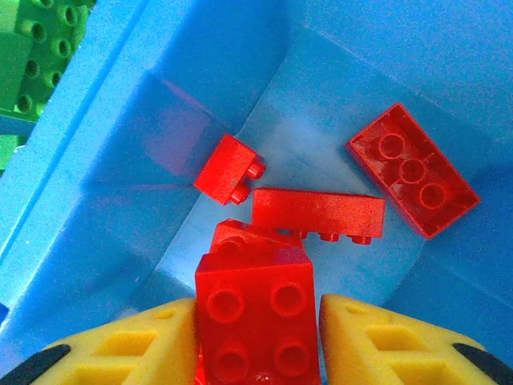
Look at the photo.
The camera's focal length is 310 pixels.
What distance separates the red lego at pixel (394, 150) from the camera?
Approximately 6.3 in
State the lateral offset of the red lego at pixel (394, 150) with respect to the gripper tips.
Right: 2.7 in
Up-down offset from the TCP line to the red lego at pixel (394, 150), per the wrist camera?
Up: 0.9 in
